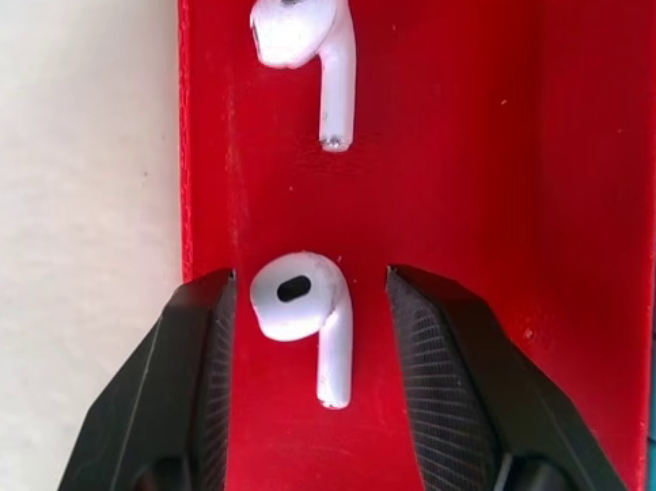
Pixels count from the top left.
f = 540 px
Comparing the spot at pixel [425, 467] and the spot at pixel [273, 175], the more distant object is the spot at pixel [273, 175].
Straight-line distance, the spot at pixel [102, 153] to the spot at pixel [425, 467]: 0.09 m.
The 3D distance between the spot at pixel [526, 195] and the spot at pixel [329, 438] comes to 0.07 m.
